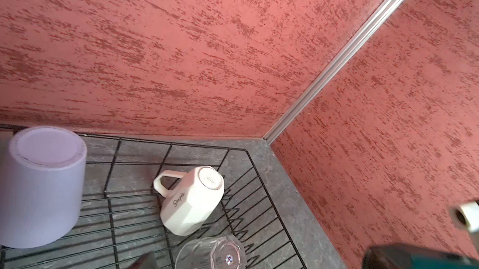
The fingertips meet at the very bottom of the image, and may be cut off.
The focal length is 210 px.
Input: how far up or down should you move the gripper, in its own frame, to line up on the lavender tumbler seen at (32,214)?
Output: Down 87 mm
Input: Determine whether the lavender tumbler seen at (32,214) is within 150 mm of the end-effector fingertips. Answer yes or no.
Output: No
